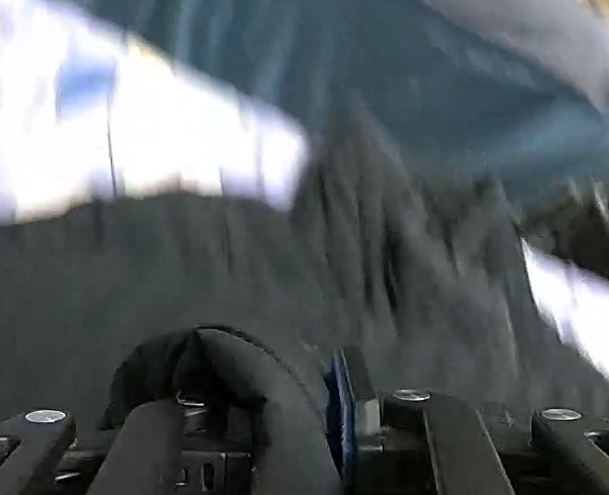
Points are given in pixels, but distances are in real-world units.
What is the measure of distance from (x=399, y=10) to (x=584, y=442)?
30.08 inches

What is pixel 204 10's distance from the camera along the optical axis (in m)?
0.858

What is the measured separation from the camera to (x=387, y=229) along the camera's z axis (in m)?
0.384

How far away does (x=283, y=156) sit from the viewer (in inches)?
16.43

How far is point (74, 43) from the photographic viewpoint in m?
0.366

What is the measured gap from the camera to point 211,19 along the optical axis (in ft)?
2.848

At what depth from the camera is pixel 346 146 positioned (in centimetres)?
40.2

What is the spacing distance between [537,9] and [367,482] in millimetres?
786

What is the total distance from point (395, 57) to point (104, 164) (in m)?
0.570

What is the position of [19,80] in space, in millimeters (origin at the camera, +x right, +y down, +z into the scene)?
(-150, -86, 334)

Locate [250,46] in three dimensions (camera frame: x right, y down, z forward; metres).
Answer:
(-0.070, -0.264, 0.881)

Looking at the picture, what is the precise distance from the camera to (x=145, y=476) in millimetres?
80

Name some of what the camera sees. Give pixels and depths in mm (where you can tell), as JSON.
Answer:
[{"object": "black garment", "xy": [177, 275]}, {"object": "lilac patterned bedsheet", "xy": [11, 72], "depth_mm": 333}]

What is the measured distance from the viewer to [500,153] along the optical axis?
899 mm

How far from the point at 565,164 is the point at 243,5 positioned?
52.0 centimetres
